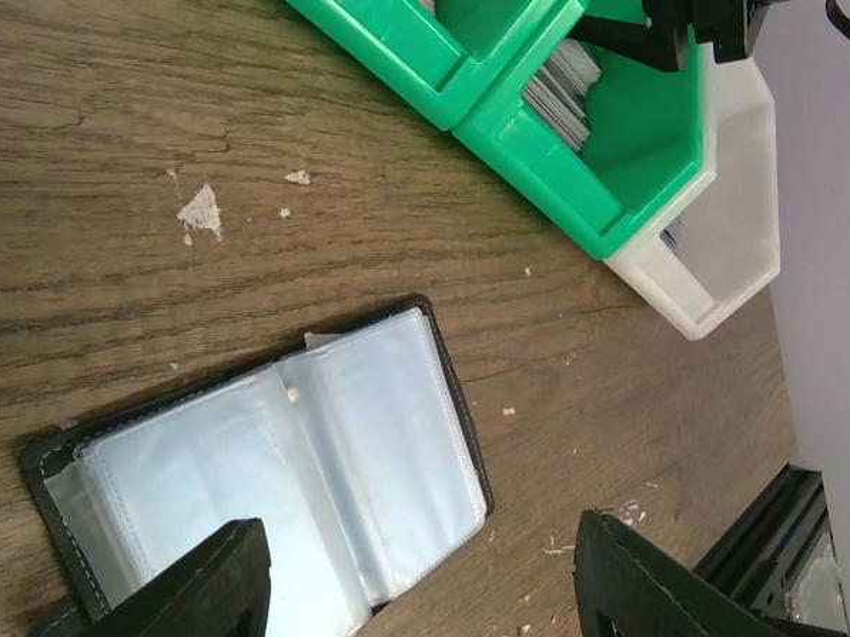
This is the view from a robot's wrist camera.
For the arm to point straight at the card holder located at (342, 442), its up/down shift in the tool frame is 4.2cm down.
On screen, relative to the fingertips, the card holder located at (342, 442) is higher.
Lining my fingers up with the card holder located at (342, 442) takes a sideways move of 2.8cm to the left.
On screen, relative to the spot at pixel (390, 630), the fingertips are higher.
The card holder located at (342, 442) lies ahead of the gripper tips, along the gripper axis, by 9.3cm.
